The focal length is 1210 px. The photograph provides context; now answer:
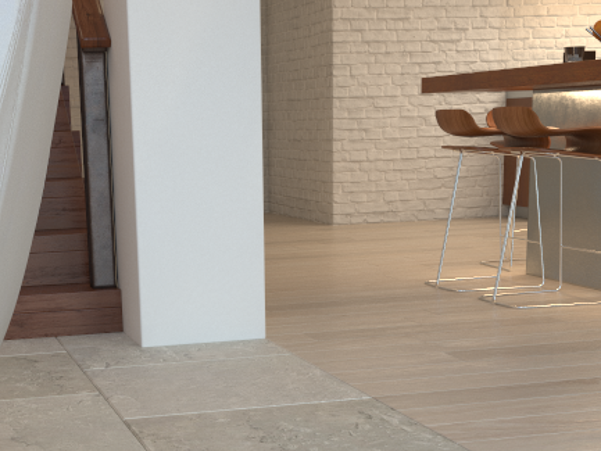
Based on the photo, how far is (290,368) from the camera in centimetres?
374

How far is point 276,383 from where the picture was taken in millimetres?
3519

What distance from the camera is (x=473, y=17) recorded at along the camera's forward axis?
9137 millimetres

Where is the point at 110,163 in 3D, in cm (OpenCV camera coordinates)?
(-69, -22, 447)

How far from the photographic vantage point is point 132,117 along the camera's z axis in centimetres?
408

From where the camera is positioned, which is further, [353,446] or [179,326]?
[179,326]

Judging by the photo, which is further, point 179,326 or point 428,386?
point 179,326

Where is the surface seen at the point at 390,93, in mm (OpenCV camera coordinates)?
(626, -907, 8980)

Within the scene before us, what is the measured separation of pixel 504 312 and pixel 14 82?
322cm

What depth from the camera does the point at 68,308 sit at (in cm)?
440

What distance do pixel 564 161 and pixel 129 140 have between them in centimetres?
226

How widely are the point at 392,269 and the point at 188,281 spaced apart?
219 centimetres

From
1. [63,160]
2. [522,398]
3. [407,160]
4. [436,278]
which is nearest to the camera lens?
[522,398]

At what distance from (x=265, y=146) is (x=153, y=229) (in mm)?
6242

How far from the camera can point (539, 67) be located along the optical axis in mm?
4980

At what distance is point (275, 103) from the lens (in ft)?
33.2

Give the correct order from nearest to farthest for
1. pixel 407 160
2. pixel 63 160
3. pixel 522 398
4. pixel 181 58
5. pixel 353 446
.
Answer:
pixel 353 446 → pixel 522 398 → pixel 181 58 → pixel 63 160 → pixel 407 160

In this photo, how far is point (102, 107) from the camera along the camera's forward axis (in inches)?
175

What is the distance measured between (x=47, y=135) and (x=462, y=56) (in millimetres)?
7279

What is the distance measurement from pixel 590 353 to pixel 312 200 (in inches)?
216

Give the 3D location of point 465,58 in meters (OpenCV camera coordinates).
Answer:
(1.16, -1.15, 9.14)

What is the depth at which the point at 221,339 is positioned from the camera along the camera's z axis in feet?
13.9

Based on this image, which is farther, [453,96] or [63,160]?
[453,96]
